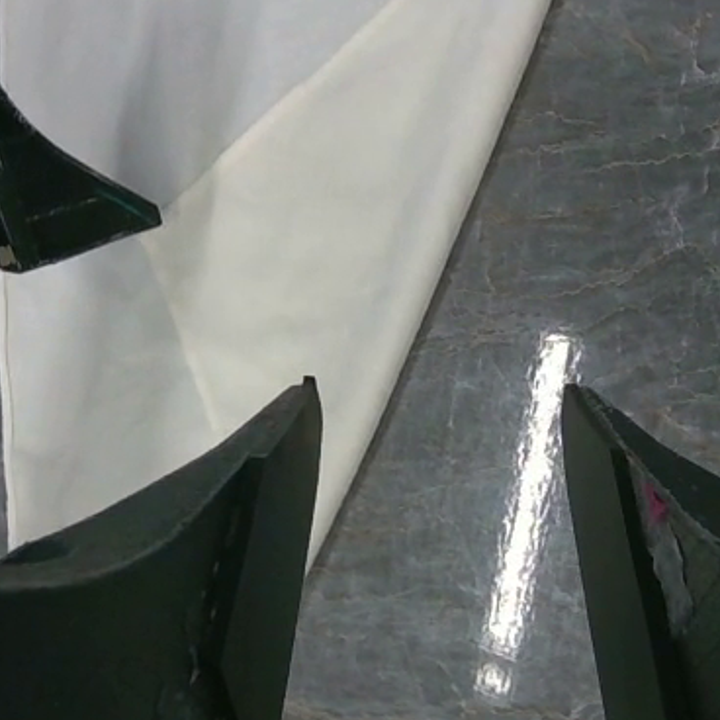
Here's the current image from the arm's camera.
(1) Work out how far the white garment seen at (272, 26) is from the camera's viewpoint.
A) 9.4 cm
B) 43.3 cm
C) 20.2 cm
Solution: B
(2) Operator question: is the white garment seen at (272, 26) to the gripper's left in this view?
A) Yes
B) No
Solution: A
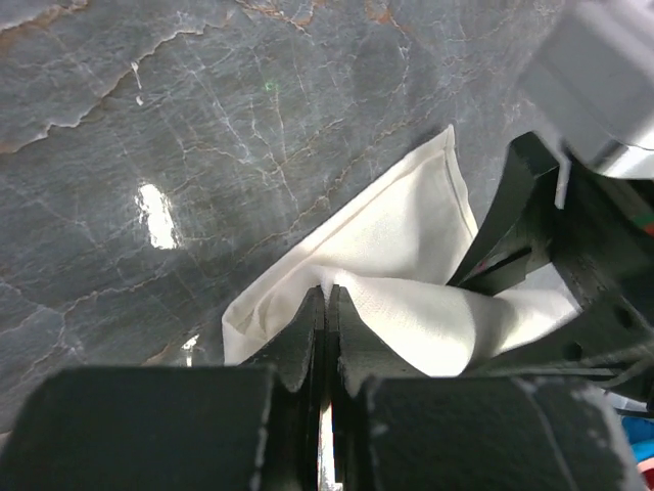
(3) Work out how far the cloth seen at (395, 242) is from the camera's viewpoint.
A) 20.7 cm
B) 31.2 cm
Solution: A
(4) Operator question: is the cloth seen at (395, 242) to the gripper's left in this view?
A) No
B) Yes
Solution: A
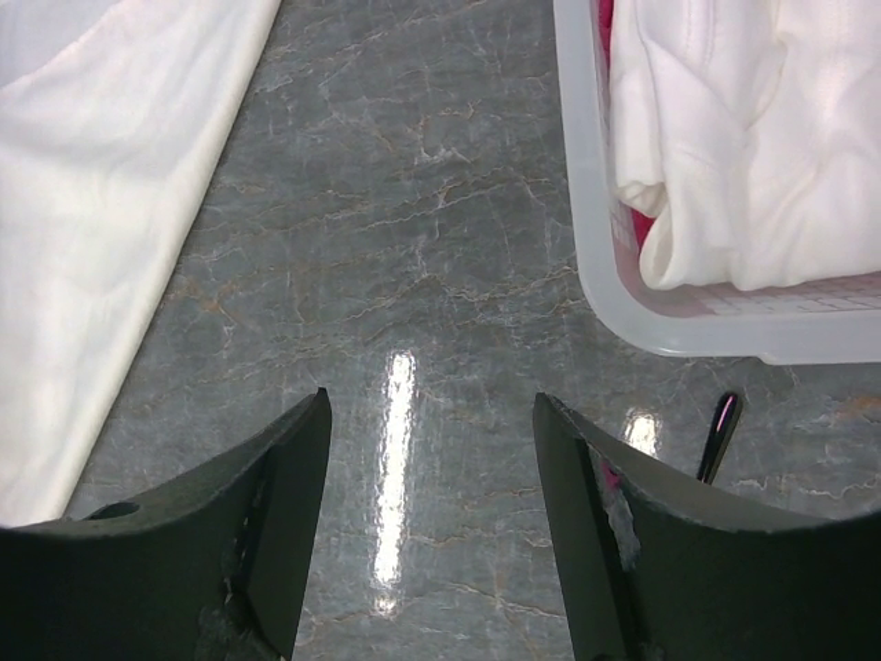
(5) Work out how far the white garment seen at (120, 90) is from the camera's viewpoint.
A) 82.2 cm
B) 40.0 cm
C) 57.3 cm
D) 117.8 cm
Solution: B
(6) Operator question: is the white garment seen at (120, 90) to the gripper's left in this view?
A) Yes
B) No
Solution: A
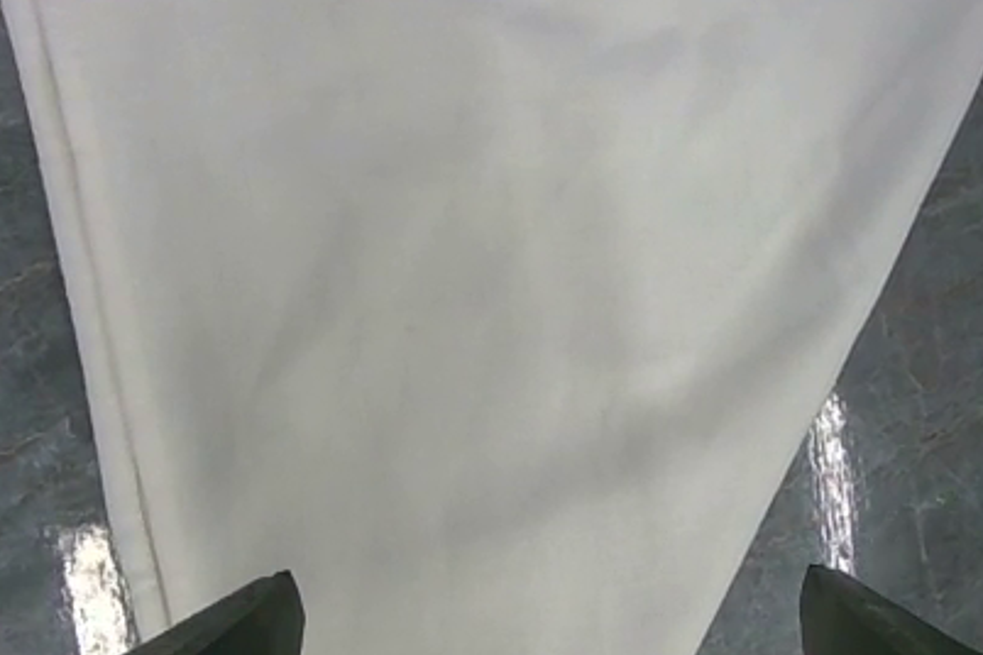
(7) Work out how far the cloth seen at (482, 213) is from the camera's viewpoint.
A) 31.9 cm
B) 18.5 cm
Solution: A
(8) Operator question: is the cloth to the gripper's left in this view?
A) No
B) Yes
Solution: B
